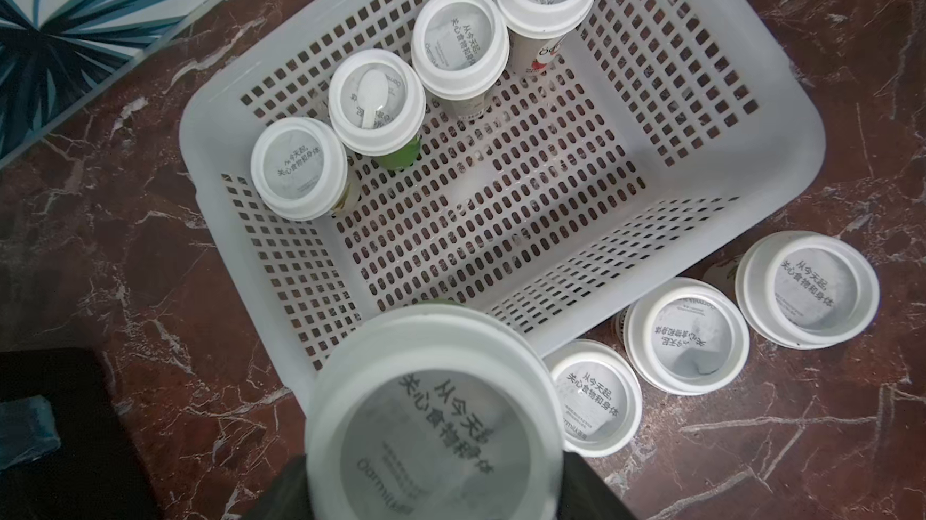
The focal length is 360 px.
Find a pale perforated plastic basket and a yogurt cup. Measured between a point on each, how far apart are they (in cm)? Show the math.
Pale perforated plastic basket: at (624, 160), depth ≈ 31.1 cm
Yogurt cup: at (460, 38), depth ≈ 26.3 cm
Gap in the image plane ≈ 16.2 cm
Depth gap = 31.1 − 26.3 = 4.8 cm
Straight-line distance = √(gap in the image plane² + depth gap²) = √(16.2² + 4.8²) = 16.9 cm
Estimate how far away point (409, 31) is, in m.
0.286
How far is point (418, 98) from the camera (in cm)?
26.2
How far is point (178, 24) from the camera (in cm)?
39.2
